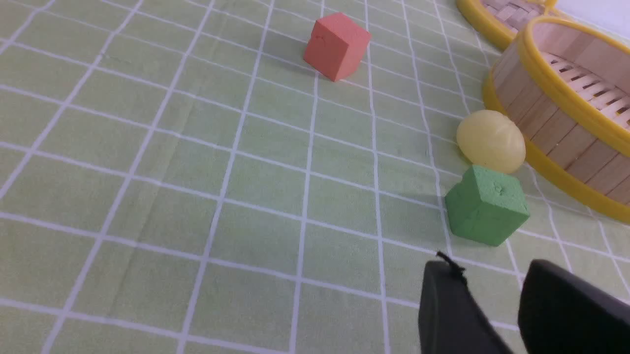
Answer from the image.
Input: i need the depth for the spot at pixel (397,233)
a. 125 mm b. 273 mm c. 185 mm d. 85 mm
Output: b
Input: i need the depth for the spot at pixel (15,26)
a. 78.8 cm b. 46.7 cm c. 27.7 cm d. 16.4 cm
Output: c
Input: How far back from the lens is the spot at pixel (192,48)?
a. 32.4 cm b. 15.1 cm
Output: a
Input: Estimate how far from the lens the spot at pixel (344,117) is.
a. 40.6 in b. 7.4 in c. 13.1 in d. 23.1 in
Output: c
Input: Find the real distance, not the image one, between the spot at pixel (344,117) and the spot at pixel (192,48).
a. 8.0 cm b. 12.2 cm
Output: b
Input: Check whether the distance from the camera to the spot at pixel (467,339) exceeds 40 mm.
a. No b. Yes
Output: b
